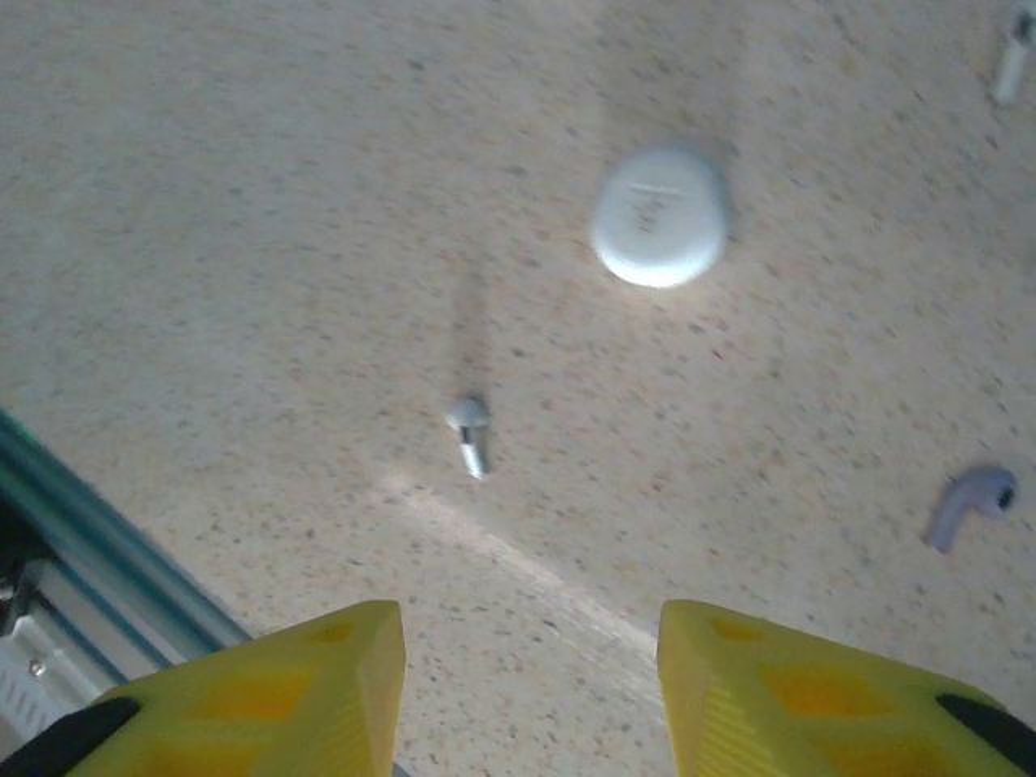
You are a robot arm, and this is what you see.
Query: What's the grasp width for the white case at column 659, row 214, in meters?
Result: About 0.046 m
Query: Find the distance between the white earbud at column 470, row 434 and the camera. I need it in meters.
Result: About 0.257 m
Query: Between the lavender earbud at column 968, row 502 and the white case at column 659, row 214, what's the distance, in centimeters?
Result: About 13.7 cm
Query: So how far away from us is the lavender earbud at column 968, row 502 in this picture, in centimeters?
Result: About 20.1 cm
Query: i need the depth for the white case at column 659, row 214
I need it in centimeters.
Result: About 21.7 cm
